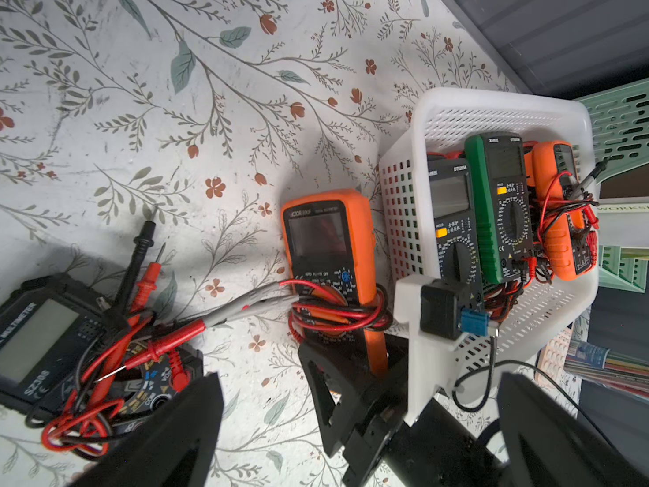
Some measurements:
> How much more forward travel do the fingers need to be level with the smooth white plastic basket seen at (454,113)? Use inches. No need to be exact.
9in.
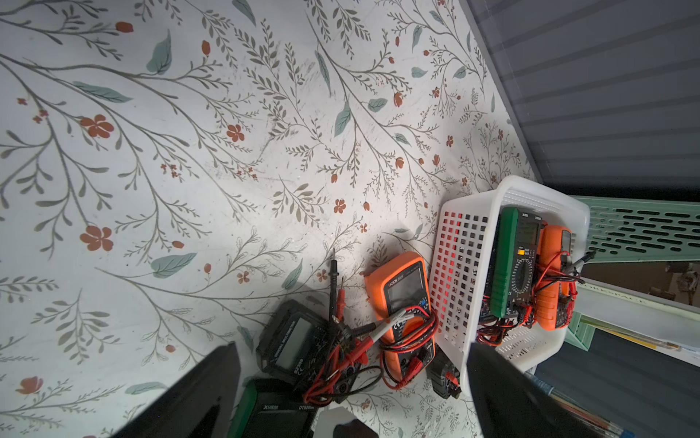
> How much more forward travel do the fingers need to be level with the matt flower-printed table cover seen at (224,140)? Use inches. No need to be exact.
6in.
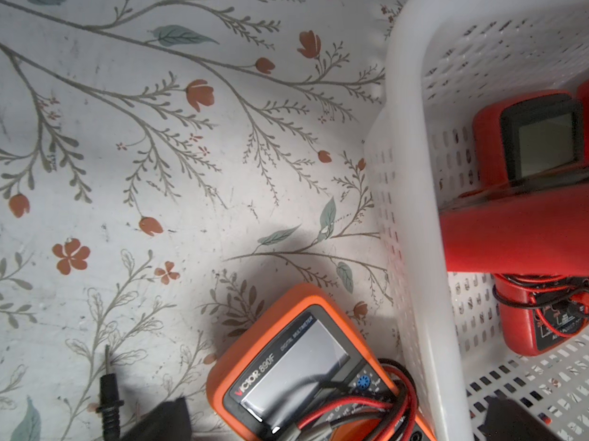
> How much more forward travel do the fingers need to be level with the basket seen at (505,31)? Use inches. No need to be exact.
4in.
